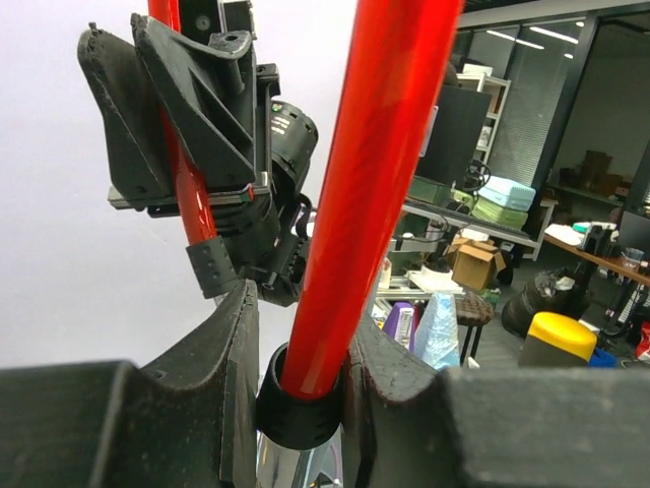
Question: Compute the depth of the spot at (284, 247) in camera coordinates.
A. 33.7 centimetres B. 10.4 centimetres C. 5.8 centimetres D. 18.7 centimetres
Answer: A.

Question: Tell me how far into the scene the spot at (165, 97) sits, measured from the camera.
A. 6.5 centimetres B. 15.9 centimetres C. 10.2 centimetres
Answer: B.

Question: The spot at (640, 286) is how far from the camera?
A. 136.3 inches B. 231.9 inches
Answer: A.

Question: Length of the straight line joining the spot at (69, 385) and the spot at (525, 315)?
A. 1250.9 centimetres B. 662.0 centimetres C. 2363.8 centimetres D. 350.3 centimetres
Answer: D.

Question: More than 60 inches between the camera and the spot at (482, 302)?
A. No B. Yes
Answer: B.

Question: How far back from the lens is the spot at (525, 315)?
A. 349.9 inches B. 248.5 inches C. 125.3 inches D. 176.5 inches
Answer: C.

